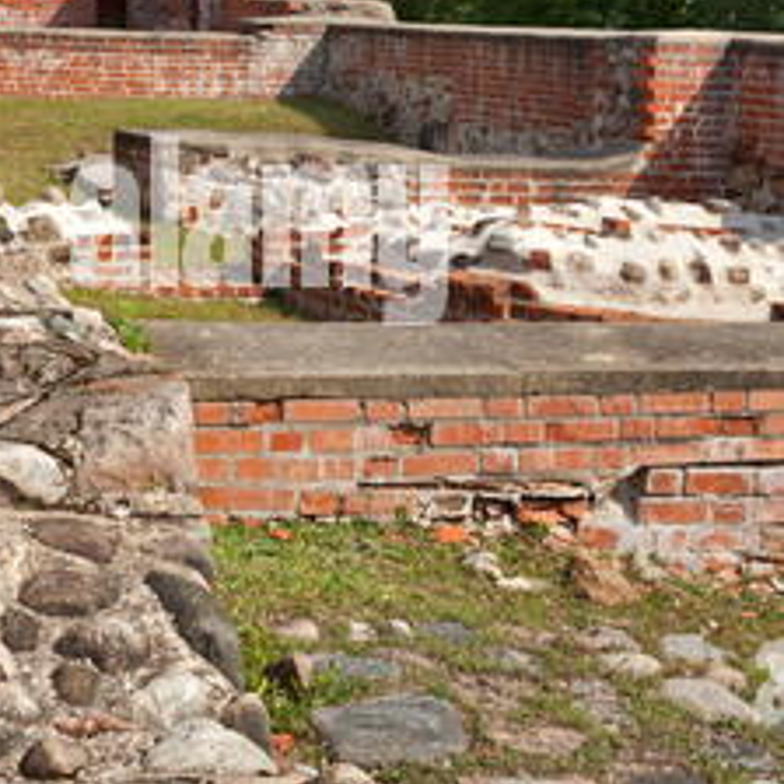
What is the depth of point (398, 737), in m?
2.98
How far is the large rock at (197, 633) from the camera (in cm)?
265.0
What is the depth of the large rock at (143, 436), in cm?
318.6
